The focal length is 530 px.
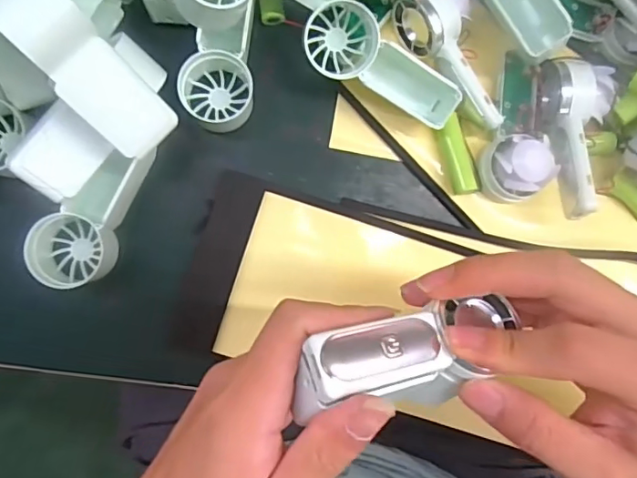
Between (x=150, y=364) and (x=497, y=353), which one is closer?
(x=497, y=353)

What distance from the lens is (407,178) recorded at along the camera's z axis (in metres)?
0.331

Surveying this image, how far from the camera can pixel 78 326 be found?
0.320 metres

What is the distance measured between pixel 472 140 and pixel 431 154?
2.8cm

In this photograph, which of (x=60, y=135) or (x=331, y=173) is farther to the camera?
(x=331, y=173)

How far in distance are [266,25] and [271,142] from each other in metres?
0.071

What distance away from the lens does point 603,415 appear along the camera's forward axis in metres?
0.218

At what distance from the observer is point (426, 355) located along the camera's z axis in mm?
212

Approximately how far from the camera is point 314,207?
32.3cm

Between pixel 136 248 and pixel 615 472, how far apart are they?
26.5 centimetres

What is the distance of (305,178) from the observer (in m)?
0.326

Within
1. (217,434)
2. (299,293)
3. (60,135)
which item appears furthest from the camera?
(299,293)

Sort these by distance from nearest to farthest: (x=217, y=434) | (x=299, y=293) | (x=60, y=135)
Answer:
(x=217, y=434), (x=60, y=135), (x=299, y=293)

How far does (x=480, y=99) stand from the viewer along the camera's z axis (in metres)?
0.307

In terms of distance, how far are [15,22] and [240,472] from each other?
20.2cm

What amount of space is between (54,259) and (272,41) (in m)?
0.184

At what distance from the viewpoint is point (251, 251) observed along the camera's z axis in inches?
12.75

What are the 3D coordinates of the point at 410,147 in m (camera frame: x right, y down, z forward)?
(0.057, -0.056, 0.326)

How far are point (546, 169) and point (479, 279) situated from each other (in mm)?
121

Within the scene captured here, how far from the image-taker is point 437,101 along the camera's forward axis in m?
0.323

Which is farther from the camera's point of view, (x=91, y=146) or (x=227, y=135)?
(x=227, y=135)

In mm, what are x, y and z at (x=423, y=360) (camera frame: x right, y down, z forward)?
(41, 47, 211)

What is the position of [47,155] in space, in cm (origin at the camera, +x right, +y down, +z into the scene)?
(-13.8, -4.3, 27.3)
